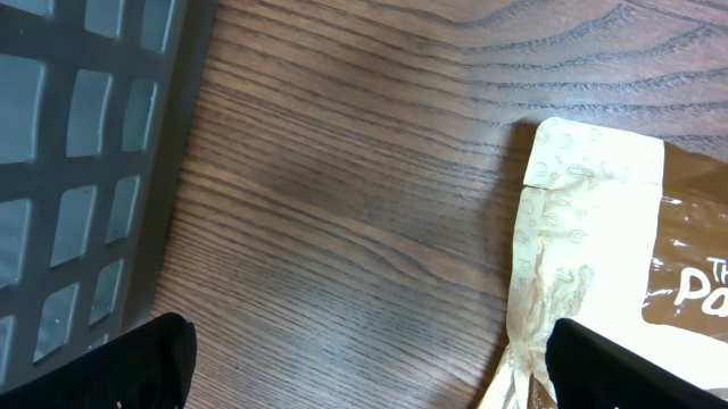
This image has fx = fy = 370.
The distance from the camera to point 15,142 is 89 mm.
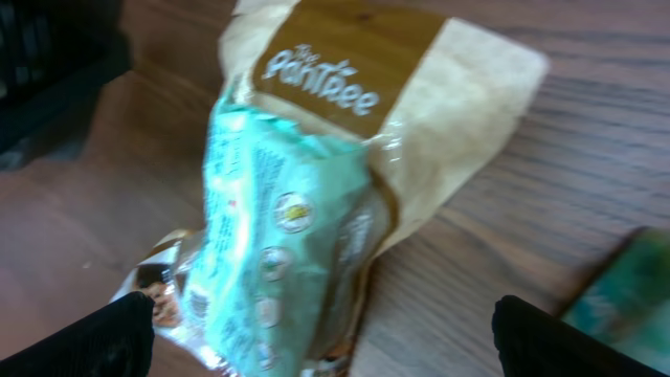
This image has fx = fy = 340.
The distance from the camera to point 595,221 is 134 mm.
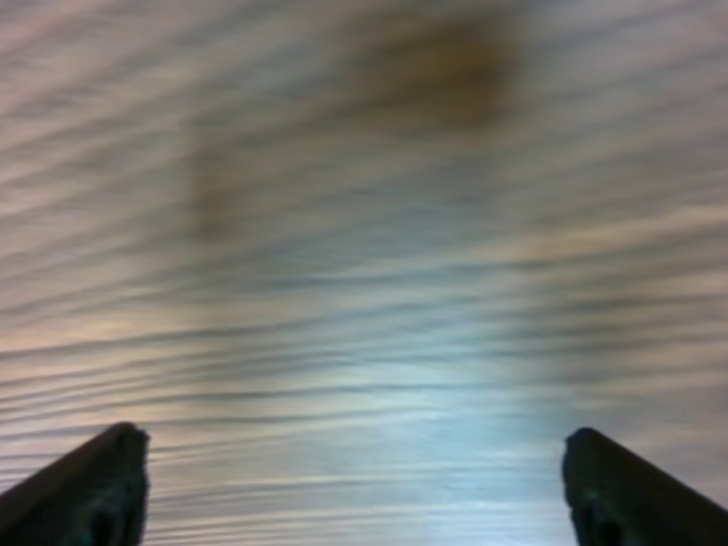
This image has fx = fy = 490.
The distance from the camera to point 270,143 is 110 mm.
